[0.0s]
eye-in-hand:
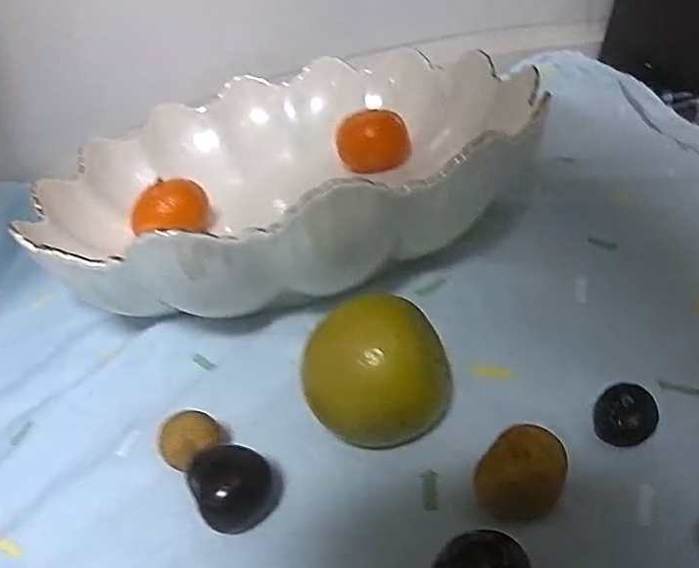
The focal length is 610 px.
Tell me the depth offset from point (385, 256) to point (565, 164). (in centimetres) 11.7
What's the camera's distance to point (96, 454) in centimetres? 21.7
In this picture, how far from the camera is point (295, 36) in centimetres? 45.5
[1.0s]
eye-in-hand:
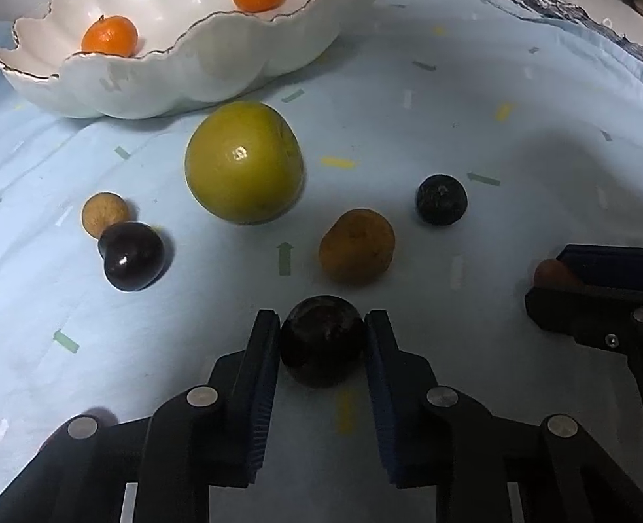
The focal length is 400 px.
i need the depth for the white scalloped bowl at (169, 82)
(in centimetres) 16.5
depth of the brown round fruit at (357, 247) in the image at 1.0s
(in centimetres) 13.5
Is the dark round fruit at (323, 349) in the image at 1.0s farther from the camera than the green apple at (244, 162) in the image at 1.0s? no
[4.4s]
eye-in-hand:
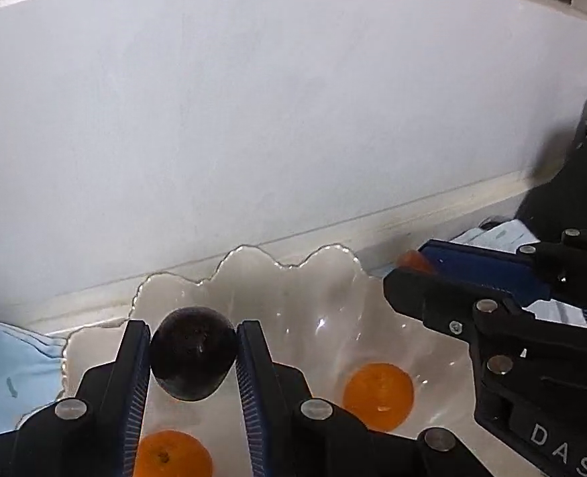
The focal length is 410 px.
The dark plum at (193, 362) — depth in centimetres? 10.7
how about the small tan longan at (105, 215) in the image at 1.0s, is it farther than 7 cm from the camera yes
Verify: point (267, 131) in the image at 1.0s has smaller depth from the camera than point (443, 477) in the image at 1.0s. no
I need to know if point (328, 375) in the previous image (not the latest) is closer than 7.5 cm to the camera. no
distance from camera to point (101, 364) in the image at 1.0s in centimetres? 13.2
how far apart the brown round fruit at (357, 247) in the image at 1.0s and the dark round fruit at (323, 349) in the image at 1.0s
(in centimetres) 3.9
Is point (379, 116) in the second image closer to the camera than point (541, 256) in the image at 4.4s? no
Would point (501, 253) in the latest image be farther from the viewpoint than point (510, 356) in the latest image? yes
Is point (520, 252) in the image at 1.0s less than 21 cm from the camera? yes
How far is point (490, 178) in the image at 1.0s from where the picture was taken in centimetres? 17.0
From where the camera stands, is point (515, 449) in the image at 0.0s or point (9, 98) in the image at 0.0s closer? point (515, 449) in the image at 0.0s
